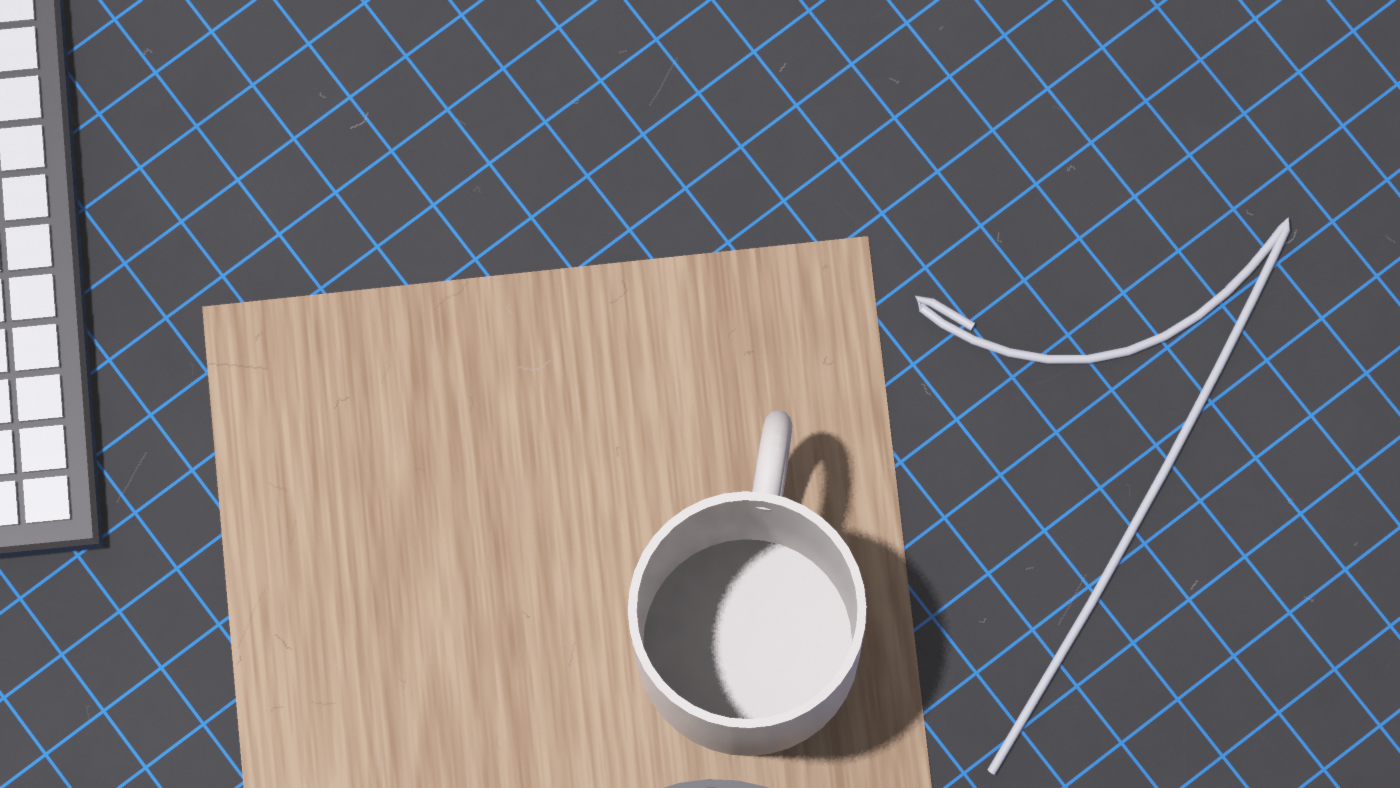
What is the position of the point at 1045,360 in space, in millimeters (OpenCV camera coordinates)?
(128, -12, 1612)

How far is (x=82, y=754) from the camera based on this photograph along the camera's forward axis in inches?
62.71

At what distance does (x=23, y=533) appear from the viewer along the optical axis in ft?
5.230

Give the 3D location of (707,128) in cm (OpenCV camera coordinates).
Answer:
(0.3, -10.0, 163.3)

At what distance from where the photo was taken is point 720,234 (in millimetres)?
1626

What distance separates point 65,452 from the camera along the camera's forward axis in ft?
5.243

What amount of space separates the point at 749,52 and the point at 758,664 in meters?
0.232

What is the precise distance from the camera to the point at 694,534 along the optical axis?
155.5 centimetres

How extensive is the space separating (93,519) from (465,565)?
0.137 metres

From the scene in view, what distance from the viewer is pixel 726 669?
1.591m

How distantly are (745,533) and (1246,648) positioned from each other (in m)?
0.189

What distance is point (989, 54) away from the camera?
5.372 ft

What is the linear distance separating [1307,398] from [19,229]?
48.1 cm

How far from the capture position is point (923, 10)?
1.641 meters
